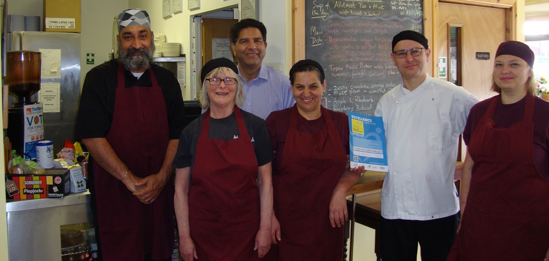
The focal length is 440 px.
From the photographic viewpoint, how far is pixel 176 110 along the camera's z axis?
2256 millimetres

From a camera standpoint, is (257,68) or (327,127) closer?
(327,127)

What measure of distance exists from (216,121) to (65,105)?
3.52 metres

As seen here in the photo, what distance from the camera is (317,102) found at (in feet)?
6.82

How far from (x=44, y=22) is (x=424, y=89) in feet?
15.3

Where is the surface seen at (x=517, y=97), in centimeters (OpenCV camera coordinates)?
(100, -13, 181)

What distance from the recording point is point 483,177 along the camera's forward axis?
181 centimetres

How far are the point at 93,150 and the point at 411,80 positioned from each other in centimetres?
153

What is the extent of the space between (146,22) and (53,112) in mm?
3112

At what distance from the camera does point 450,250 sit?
1960 mm

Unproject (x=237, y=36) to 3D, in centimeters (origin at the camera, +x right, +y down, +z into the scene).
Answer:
(-21, -53, 251)

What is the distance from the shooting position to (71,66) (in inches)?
190

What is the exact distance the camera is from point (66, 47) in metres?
4.80

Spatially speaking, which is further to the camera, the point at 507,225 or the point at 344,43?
the point at 344,43

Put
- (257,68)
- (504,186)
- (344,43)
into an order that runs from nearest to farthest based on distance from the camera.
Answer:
(504,186)
(257,68)
(344,43)

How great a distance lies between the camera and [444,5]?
14.9 ft

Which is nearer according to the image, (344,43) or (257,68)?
(257,68)

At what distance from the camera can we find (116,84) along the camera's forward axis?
2139 millimetres

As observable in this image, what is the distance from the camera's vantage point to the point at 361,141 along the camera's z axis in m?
2.05

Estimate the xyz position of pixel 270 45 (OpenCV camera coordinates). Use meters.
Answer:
(-0.03, -0.70, 3.63)

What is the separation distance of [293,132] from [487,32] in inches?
152

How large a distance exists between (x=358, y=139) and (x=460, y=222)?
58cm

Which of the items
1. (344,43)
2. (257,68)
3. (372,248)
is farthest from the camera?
(344,43)
